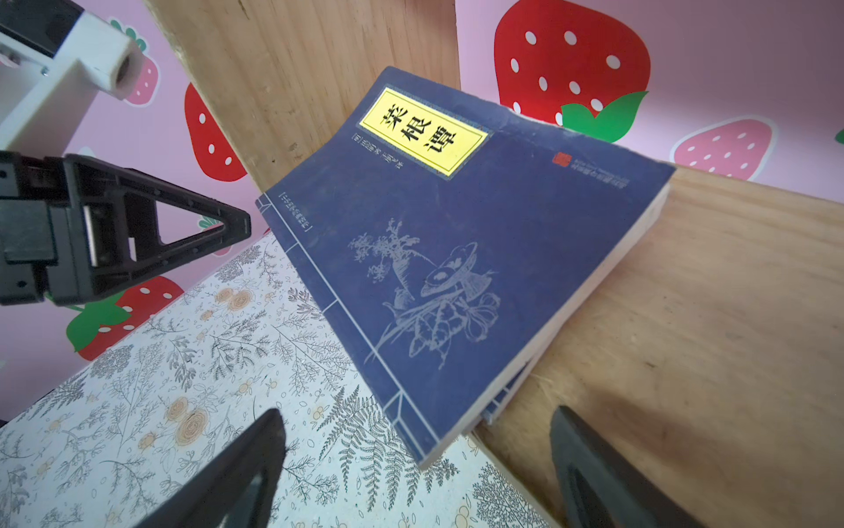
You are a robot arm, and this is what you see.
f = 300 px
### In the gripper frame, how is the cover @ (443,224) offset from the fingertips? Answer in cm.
Right: 1.4 cm / up: 3.8 cm / forward: 6.9 cm

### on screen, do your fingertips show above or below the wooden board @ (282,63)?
Below

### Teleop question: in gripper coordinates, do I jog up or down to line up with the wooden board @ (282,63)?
Up

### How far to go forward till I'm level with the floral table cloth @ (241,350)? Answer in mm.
263 mm

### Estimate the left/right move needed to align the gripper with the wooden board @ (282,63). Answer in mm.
Left: 80 mm

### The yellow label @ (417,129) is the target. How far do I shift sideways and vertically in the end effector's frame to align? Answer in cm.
Right: 0.3 cm / up: 7.3 cm

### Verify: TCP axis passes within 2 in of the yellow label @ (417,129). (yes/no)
No

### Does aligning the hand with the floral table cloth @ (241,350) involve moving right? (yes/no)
No

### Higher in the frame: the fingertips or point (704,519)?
The fingertips

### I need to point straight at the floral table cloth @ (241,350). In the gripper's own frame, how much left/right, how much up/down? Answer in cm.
Left: 24.7 cm / down: 21.4 cm

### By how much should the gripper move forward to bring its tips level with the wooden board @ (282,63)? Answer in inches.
6.0 in

